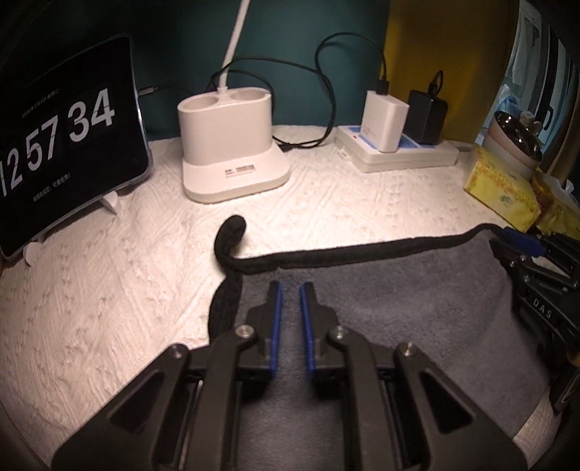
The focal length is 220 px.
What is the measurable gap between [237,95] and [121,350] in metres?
0.230

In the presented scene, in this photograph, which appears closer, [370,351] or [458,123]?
[370,351]

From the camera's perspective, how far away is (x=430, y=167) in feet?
0.796

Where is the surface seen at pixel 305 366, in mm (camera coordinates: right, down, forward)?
(8, 62, 91)

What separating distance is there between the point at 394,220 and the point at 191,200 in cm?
17.7

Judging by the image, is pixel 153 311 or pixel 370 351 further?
pixel 153 311

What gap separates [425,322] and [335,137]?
232mm

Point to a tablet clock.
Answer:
(61, 137)

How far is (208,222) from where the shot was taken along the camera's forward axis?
0.163 meters

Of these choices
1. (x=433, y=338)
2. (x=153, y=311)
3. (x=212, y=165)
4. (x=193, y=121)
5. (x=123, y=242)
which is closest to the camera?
(x=433, y=338)

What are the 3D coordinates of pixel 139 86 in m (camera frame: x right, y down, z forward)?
(-0.171, -0.171, 0.170)

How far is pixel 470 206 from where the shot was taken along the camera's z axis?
0.199 metres

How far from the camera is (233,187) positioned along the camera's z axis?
17.7 centimetres

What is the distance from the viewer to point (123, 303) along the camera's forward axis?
0.113 meters

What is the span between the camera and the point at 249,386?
8.4 centimetres

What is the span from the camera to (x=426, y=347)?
3.60 inches

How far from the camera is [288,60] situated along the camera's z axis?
183 mm

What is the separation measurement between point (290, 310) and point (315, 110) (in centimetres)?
23.4
